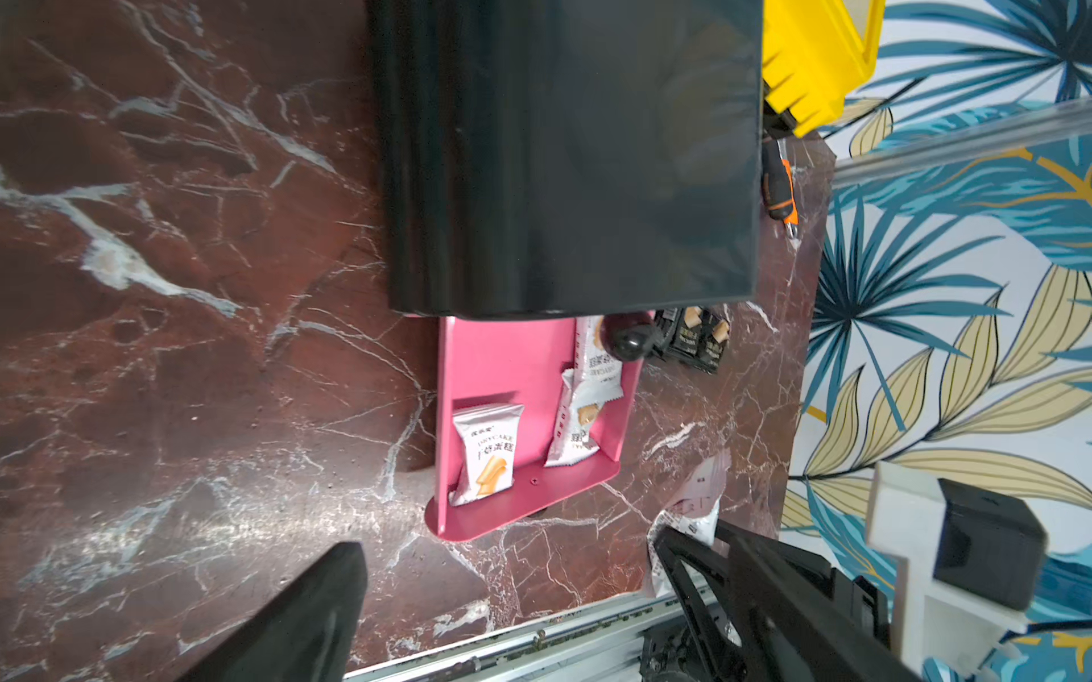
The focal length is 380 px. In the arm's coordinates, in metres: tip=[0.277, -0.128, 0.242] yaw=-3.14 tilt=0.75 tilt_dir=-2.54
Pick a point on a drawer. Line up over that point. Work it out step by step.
Drawer: pixel (502, 367)
Spot straight below the gripper: (350, 394)
Error right in the image ≈ 0.090 m
Error up in the image ≈ 0.017 m
Image right, in the arm's axes = (cos(yaw), sin(yaw)) = (cos(-3.14), sin(-3.14)) = (-1.000, -0.002)
Image up, in the arm's axes = (-sin(yaw), cos(yaw)) = (0.002, -1.000)
Move = error right · image right + error up · image up = 0.090 · (-1.000, -0.002) + 0.017 · (0.002, -1.000) = (-0.090, -0.017) m
New position = tip + move = (0.277, -0.128) + (-0.090, -0.017) = (0.187, -0.145) m
Length of the move = √((-0.090)² + (-0.017)²) = 0.092 m
Lined up already (within 0.02 m)? 0.092 ≥ 0.02, so no
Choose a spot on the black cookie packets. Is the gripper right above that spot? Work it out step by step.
Black cookie packets: pixel (695, 339)
Spot straight below the gripper: (350, 394)
Error right in the image ≈ 0.387 m
Error up in the image ≈ 0.021 m
Image right, in the arm's axes = (cos(yaw), sin(yaw)) = (cos(-3.14), sin(-3.14)) = (-1.000, -0.002)
Image up, in the arm's axes = (-sin(yaw), cos(yaw)) = (0.002, -1.000)
Move = error right · image right + error up · image up = 0.387 · (-1.000, -0.002) + 0.021 · (0.002, -1.000) = (-0.387, -0.022) m
New position = tip + move = (0.277, -0.128) + (-0.387, -0.022) = (-0.110, -0.150) m
Length of the move = √((-0.387)² + (-0.022)²) = 0.388 m
Lined up (within 0.02 m)? 0.388 ≥ 0.02, so no
